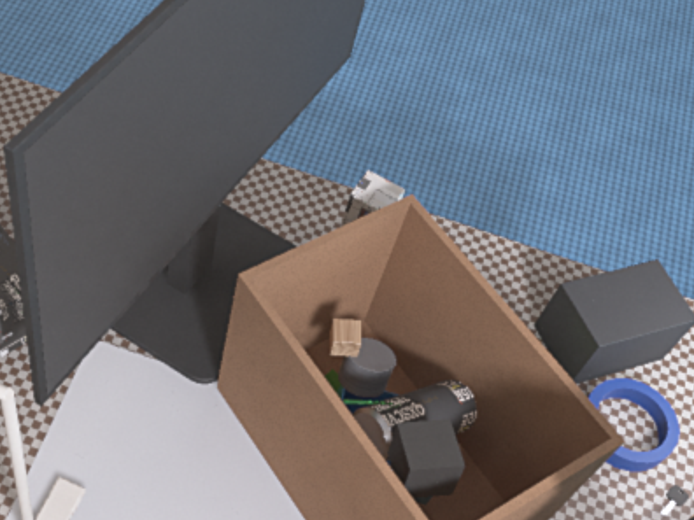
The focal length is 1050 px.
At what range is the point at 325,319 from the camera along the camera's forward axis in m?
1.13

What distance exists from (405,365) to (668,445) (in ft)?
0.94

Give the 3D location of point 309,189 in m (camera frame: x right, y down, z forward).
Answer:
(-0.047, -0.087, 1.302)

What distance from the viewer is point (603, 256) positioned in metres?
2.35

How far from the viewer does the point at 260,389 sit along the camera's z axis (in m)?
1.01

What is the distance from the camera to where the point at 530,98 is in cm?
259.2

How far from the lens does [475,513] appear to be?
1.09m

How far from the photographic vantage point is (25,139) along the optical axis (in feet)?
2.08

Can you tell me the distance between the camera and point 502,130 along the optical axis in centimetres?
251.4

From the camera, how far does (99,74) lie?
680 millimetres

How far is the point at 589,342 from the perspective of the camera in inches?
45.30

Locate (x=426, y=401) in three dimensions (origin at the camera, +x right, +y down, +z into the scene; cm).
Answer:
(7.5, 13.4, 100.5)

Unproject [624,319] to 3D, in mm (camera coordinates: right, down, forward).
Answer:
(294, 64, 1164)
